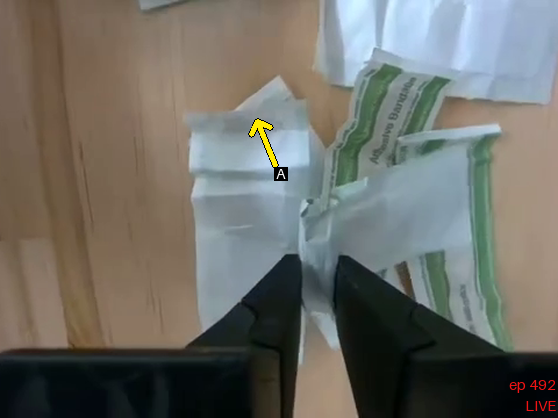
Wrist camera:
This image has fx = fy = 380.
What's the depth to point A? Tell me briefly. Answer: Maybe 0.110 meters.
